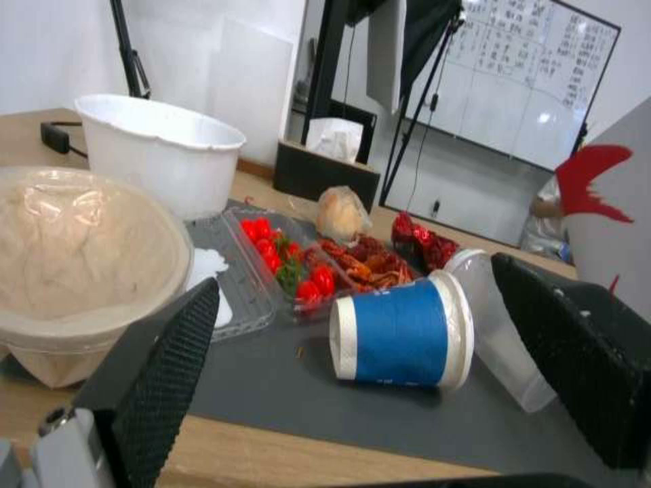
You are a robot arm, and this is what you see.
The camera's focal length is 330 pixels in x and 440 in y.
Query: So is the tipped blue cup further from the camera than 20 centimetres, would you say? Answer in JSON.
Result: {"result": true}
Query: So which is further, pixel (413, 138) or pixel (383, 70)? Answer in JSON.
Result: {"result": "pixel (413, 138)"}
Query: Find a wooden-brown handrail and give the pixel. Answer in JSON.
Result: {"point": null}
